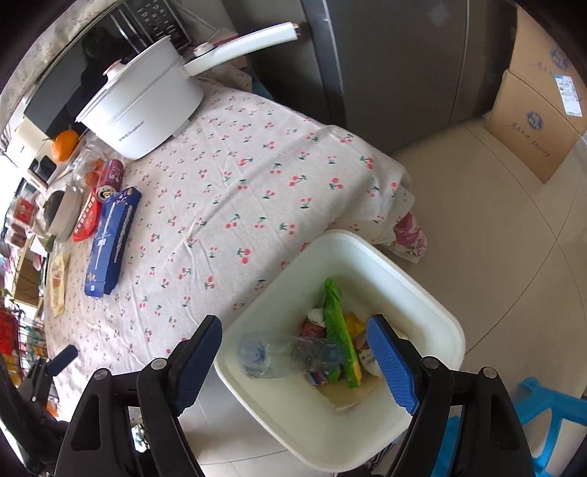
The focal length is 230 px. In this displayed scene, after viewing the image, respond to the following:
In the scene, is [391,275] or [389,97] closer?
[391,275]

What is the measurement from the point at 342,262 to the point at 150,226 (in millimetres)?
269

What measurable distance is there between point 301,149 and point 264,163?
0.142 feet

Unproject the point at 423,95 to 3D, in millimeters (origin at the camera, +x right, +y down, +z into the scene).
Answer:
(305, -385, 367)

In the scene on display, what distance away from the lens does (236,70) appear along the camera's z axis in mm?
427

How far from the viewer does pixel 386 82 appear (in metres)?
0.311

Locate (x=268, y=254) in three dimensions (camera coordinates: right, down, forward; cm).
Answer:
(-2.4, -0.3, 20.1)

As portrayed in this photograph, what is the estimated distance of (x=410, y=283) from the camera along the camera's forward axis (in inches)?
8.20

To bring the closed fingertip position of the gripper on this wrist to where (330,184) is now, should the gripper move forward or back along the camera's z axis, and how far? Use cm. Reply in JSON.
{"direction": "forward", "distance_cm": 7.5}

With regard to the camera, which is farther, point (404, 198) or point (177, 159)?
point (177, 159)

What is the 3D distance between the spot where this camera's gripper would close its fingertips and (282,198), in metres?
0.128

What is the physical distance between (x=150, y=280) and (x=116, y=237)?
105mm

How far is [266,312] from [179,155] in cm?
28.0

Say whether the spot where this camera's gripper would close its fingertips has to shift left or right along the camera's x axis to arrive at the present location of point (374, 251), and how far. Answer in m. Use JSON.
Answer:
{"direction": "right", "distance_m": 0.082}

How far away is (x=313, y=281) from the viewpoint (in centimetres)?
32.0

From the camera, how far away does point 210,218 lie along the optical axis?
0.229 metres

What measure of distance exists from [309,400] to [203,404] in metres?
0.344

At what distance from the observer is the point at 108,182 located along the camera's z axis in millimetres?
297

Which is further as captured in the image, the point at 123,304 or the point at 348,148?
the point at 123,304

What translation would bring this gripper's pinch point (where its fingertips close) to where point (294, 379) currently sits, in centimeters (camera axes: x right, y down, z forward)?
(-0.2, 17.1, 21.7)

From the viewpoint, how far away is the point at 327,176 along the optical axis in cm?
20.8

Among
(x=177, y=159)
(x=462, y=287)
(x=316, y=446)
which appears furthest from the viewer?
(x=462, y=287)

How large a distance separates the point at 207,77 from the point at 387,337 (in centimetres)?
68.4

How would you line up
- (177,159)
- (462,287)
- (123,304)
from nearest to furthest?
(123,304) < (177,159) < (462,287)

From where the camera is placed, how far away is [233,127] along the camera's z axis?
0.284 meters

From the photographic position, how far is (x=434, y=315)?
0.199 m

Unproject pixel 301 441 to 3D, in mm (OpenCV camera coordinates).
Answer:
(7, 205, 192)
